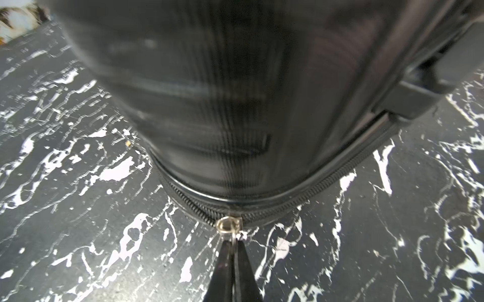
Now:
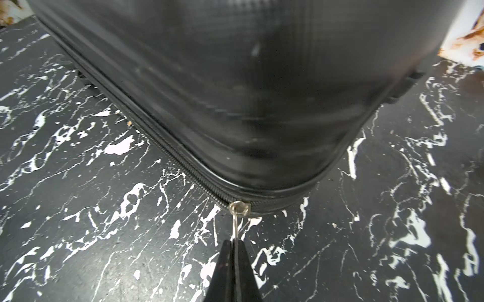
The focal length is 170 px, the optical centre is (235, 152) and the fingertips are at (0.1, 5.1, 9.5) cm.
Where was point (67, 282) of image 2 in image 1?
out of view
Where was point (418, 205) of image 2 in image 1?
[470, 222]
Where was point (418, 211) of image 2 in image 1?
[472, 230]
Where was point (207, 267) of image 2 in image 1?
out of view
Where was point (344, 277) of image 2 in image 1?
out of view
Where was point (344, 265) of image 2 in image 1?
out of view
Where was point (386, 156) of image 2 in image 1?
[422, 164]
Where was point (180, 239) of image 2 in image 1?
[193, 282]
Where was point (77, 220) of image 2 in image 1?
[68, 265]
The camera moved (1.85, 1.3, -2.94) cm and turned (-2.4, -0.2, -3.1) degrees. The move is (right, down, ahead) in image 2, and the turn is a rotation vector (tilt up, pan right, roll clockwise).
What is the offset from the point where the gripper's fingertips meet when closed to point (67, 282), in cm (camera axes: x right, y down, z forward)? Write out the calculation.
In image 1: out of view, so can't triangulate
Depth ≈ 18.0 cm
Right of the camera ≈ -17.9 cm
Down from the camera ≈ 12.9 cm
From the fingertips = (right, down, depth) − fingertips = (-17.9, 12.9, 18.0) − (0.1, 5.1, 9.5) = (-18.0, 7.8, 8.5) cm
Between the fingers? no
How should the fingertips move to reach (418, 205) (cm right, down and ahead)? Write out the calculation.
In image 1: (470, 222)
Lens distortion: small
Corrected for the turn = (470, 222) rotated by (2.4, 0.2, 3.1) degrees = (464, 226)
Disparity in x = 464 − 418 = 46 px
Pixels from centre = 464 − 235 = 229 px
Depth = (focal length × move right − pixels from centre × move ahead) / disparity = (170 × 1.85 − 229 × (-2.94)) / 46 = (314.5 − (-673.26)) / 46 = 987.76 / 46 = 21.5 cm
Right of the camera ≈ 23.3 cm
Down from the camera ≈ 6.3 cm
From the fingertips = (right, down, depth) − fingertips = (23.3, 6.3, 21.5) − (0.1, 5.1, 9.5) = (23.2, 1.2, 12.0) cm
Between the fingers? no
